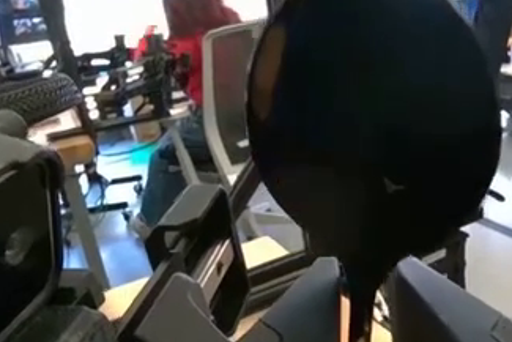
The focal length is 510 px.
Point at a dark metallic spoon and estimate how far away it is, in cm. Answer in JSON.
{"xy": [374, 117], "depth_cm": 8.1}
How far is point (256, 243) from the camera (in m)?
0.75
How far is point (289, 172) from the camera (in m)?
0.09
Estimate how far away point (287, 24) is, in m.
0.08
